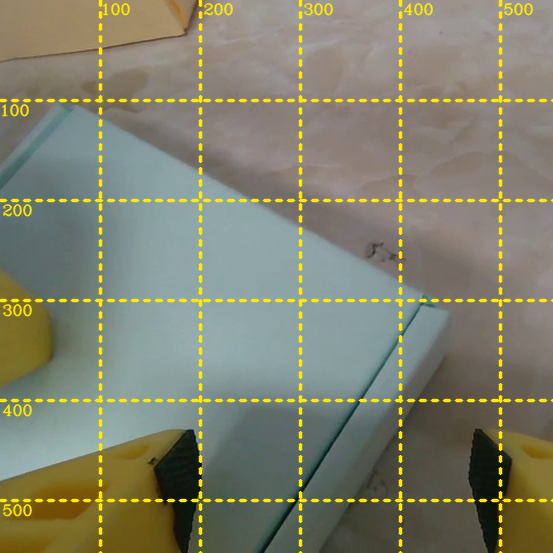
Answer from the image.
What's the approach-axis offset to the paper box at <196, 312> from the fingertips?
30 mm

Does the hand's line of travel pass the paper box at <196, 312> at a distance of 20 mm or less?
no

